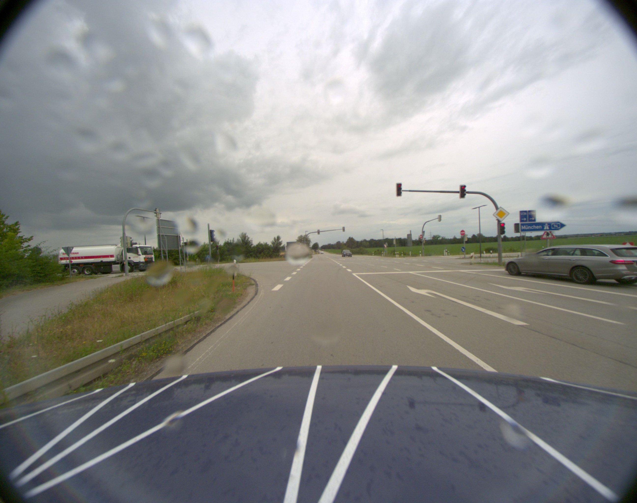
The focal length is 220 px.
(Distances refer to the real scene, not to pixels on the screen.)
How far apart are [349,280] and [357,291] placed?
9.65ft

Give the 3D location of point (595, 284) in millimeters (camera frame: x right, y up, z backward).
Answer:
(11179, -1220, -9082)

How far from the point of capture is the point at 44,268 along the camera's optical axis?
47.2 feet

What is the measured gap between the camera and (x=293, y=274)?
50.9ft

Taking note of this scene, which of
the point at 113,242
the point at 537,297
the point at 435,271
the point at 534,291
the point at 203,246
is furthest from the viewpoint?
the point at 203,246

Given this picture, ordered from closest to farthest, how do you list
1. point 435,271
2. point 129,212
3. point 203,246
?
1. point 435,271
2. point 129,212
3. point 203,246

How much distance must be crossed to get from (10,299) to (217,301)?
38.9 feet

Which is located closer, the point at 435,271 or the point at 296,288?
the point at 296,288

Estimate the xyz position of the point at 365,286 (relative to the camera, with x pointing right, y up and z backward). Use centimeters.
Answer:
(206, -143, -1001)

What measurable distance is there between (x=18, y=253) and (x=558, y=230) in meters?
36.7

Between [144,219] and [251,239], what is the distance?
24.9 meters

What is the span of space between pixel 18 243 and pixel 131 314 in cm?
1658

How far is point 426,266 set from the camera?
1916 centimetres

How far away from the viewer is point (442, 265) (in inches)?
801

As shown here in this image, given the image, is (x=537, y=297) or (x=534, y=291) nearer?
(x=537, y=297)

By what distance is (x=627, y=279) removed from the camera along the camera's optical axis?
24.1 feet

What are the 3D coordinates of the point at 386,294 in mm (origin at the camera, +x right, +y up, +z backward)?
(2388, -1454, -8010)

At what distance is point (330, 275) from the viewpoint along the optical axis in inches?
564

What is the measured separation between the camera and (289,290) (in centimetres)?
948

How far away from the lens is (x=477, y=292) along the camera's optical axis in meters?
7.93

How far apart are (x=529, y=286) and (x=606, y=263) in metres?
2.20

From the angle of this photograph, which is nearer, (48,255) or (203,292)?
(203,292)

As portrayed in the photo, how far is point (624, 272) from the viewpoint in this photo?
7.43 meters
